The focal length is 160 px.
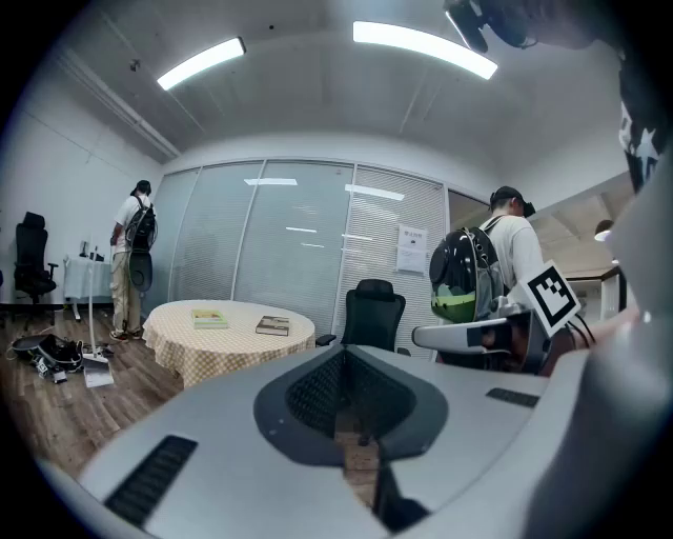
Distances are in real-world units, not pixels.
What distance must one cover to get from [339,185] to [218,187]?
1558 mm

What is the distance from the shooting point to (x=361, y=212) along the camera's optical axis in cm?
158.3

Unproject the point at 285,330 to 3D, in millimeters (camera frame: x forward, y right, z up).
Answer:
(752, -268, -311)

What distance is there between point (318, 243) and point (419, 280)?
3.580ft

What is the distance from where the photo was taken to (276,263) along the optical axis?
5.038 ft

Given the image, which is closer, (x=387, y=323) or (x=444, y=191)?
(x=387, y=323)

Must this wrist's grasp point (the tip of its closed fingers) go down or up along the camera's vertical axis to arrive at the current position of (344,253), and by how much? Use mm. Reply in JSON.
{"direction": "up", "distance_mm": 206}

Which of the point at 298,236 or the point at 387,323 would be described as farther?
the point at 298,236

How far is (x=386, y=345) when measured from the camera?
1205 mm

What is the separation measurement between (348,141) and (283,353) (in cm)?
221.8

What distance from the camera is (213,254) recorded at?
1.54 m

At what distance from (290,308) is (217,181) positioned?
191.7 centimetres

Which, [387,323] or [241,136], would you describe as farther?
[241,136]

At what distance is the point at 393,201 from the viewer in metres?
1.60

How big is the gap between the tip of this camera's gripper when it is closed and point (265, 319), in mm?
896

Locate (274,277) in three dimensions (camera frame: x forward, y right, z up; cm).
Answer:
(152.3, -63.6, -8.7)

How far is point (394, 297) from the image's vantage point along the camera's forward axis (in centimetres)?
128.0

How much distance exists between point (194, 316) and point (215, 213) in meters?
1.56

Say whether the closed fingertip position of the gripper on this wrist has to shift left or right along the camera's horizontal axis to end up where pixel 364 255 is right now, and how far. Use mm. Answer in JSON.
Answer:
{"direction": "right", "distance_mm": 246}

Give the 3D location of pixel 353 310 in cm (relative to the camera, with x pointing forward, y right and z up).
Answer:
(136.9, 13.5, -36.5)

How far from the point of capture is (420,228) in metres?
1.57

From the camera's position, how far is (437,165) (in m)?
1.61

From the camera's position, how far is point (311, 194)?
1.61 metres

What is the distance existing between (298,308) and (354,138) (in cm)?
211.5

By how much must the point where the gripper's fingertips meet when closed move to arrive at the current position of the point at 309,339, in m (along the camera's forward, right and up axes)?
(0.681, -0.160, -0.321)
